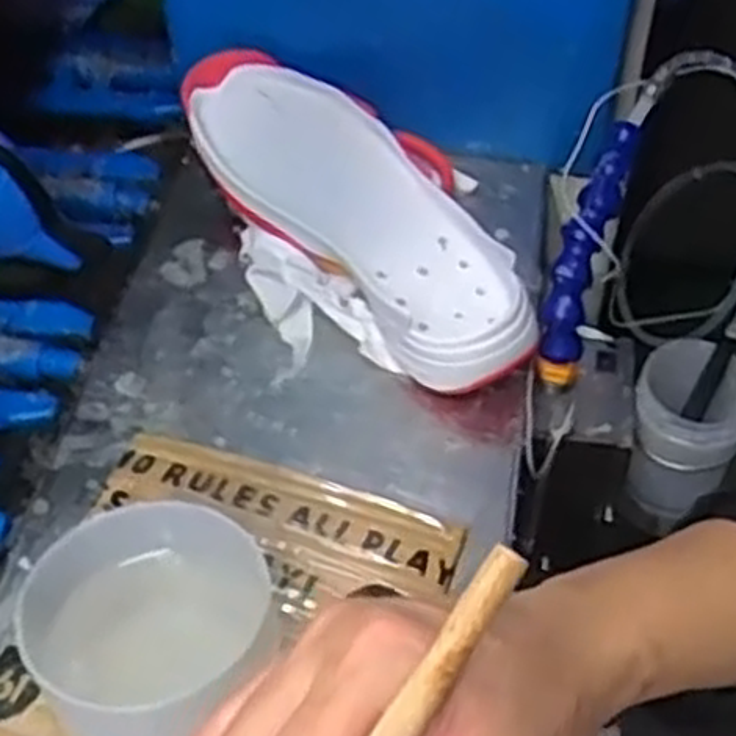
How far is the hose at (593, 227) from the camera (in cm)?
60.0
